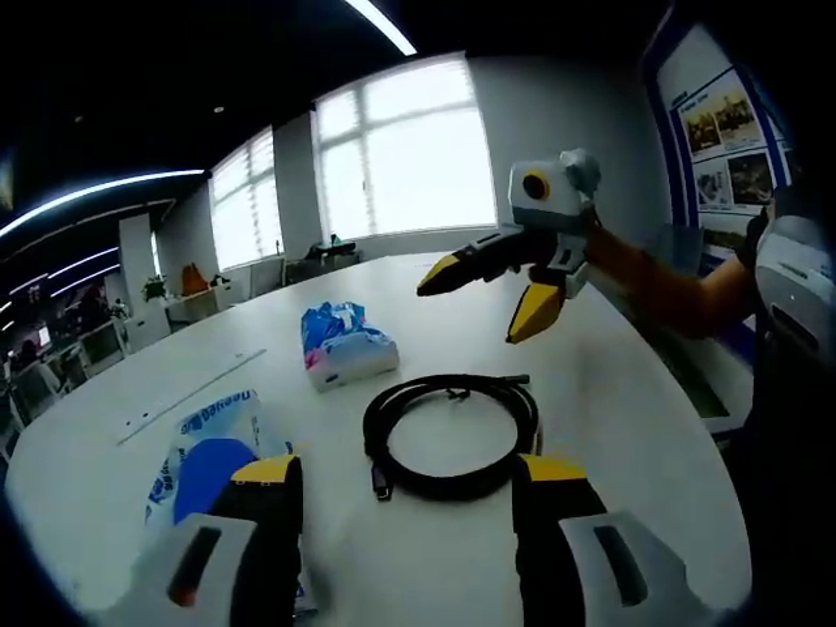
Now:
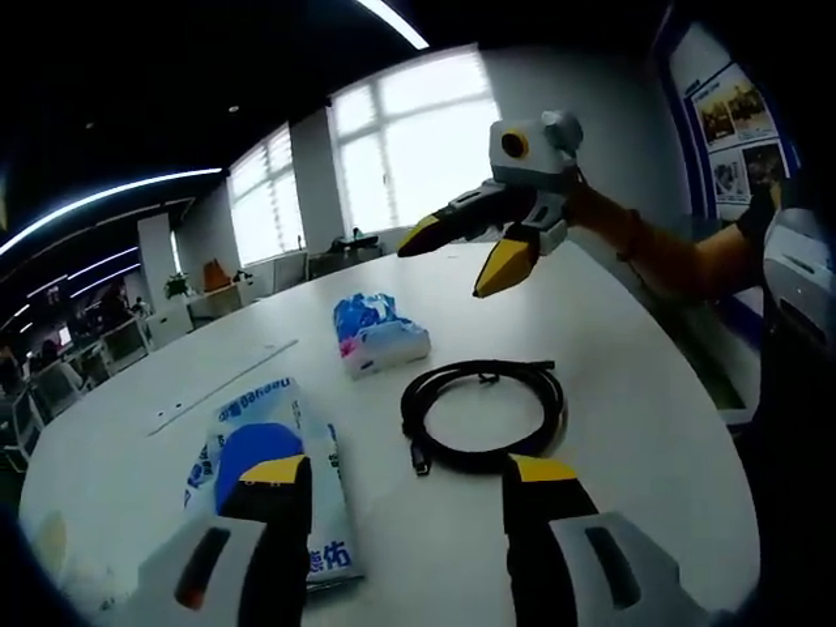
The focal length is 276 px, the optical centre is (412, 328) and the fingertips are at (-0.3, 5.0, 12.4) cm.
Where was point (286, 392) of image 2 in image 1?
[246, 406]
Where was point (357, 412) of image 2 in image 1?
[320, 428]
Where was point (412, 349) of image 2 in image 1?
[378, 361]
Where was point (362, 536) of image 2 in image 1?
[319, 564]
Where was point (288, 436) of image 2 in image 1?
[245, 454]
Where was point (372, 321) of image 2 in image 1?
[337, 332]
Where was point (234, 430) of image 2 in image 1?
[195, 444]
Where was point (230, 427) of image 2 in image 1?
[191, 441]
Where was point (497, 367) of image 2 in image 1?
[467, 382]
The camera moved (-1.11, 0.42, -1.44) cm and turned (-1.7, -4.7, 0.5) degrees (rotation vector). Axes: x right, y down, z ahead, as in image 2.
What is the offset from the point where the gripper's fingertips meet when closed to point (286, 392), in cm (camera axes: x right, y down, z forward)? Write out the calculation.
Match in image 1: (246, 406)
Lens distortion: too large to triangulate
Depth by eye ≈ 23.4 cm
Right of the camera ≈ -11.7 cm
Down from the camera ≈ 6.0 cm
From the fingertips = (right, down, depth) - fingertips = (-11.7, 6.0, 23.4) - (-0.3, 5.0, 12.4) = (-11.4, 1.0, 11.0) cm
Between the fingers? no
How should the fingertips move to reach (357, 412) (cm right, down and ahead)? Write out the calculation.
Match in image 1: (320, 428)
Lens distortion: too large to triangulate
Depth by eye ≈ 24.2 cm
Right of the camera ≈ -5.1 cm
Down from the camera ≈ 7.7 cm
From the fingertips = (right, down, depth) - fingertips = (-5.1, 7.7, 24.2) - (-0.3, 5.0, 12.4) = (-4.8, 2.7, 11.8) cm
Between the fingers? no
